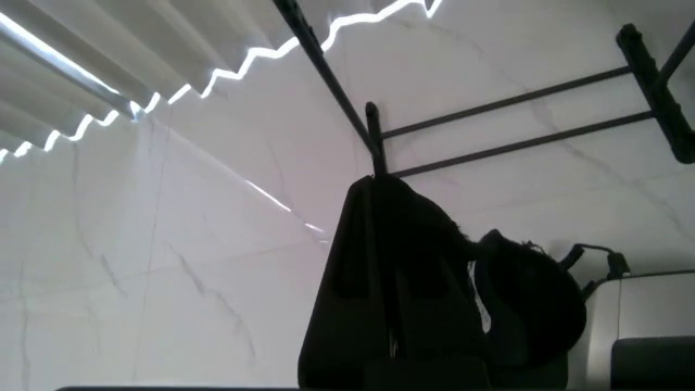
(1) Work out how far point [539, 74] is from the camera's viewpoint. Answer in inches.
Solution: roughly 38.8 in
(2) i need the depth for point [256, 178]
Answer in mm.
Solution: roughly 1205 mm
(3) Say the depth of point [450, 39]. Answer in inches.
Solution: roughly 44.3 in
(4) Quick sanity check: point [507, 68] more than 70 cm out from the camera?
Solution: yep
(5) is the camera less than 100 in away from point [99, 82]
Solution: yep
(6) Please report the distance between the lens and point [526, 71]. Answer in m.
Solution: roughly 1.001 m
